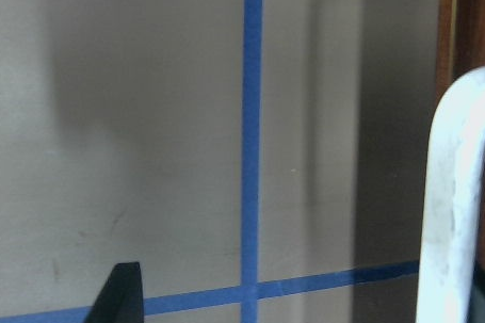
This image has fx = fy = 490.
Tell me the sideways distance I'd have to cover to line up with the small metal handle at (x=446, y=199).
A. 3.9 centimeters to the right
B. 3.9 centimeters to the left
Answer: A
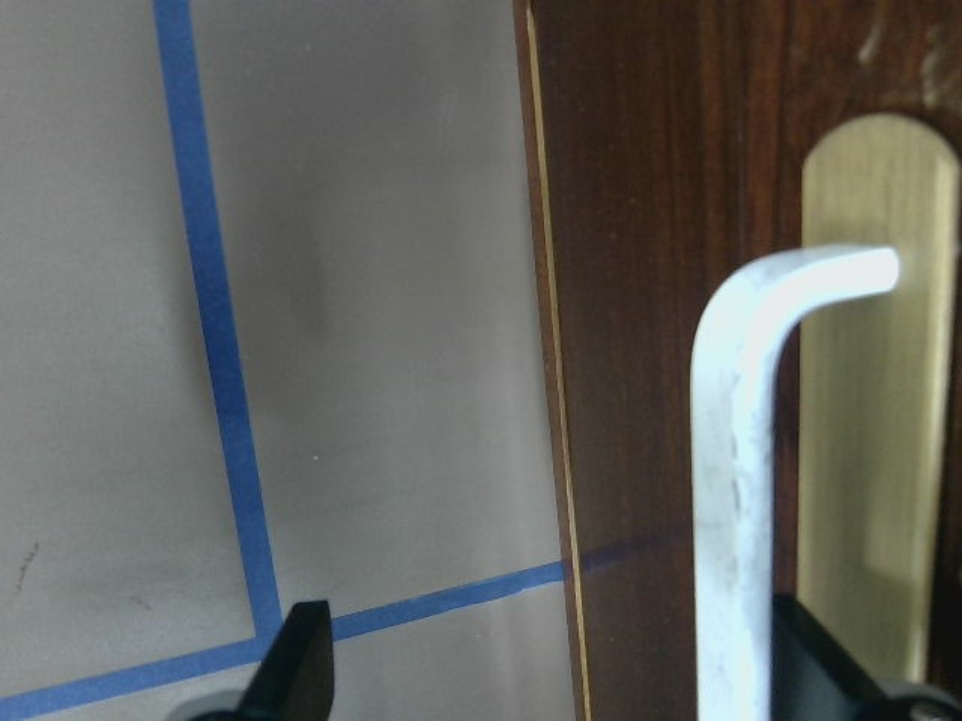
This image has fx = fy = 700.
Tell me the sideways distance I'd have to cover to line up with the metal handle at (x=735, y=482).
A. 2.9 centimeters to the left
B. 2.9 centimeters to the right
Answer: B
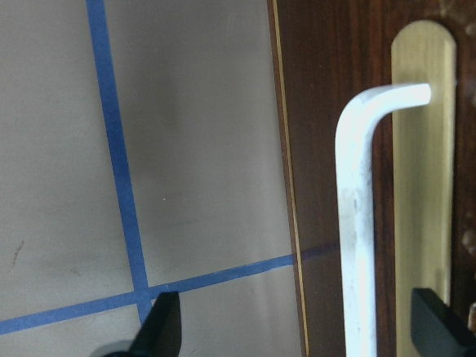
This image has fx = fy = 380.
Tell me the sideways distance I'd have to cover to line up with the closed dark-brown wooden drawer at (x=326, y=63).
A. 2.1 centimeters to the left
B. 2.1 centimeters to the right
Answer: B
